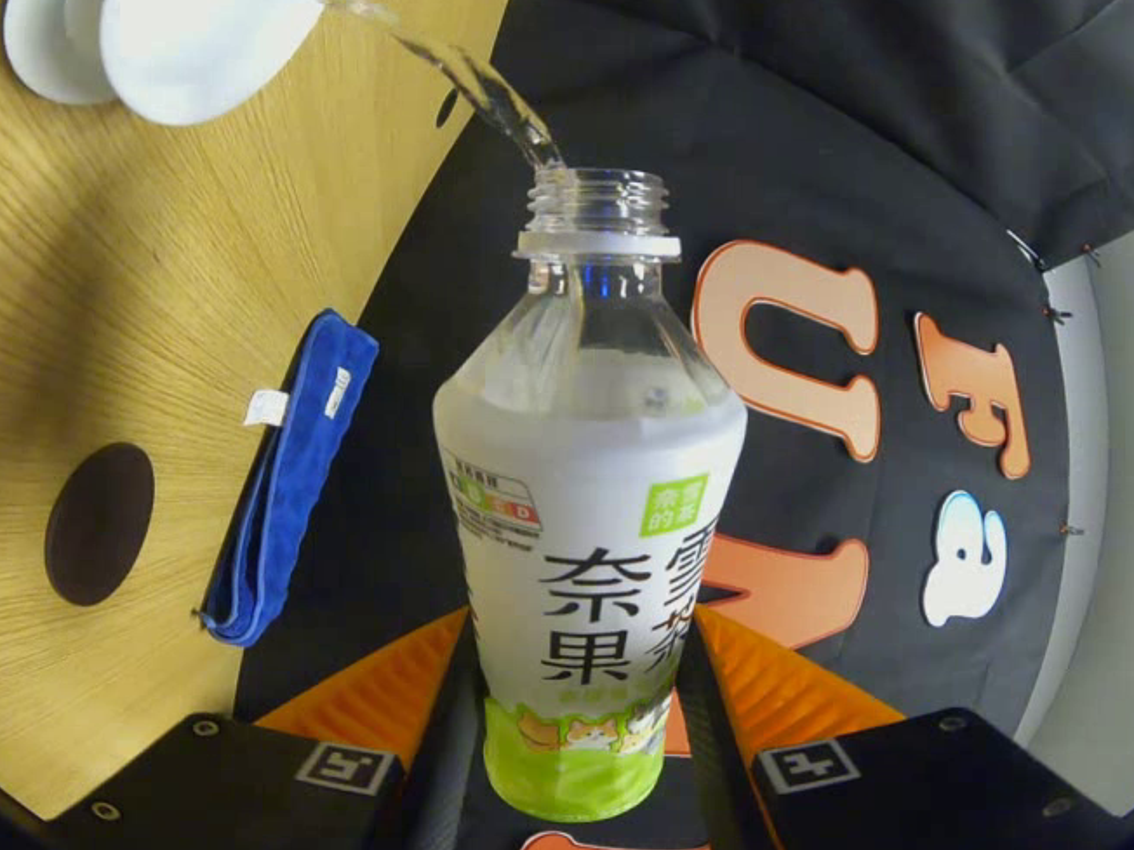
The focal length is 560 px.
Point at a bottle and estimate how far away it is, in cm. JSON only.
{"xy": [588, 414], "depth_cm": 8.0}
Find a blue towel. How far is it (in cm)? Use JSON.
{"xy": [333, 362], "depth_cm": 41.0}
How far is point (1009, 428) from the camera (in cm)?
77.8
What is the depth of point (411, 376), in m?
0.530
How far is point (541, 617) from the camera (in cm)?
9.0
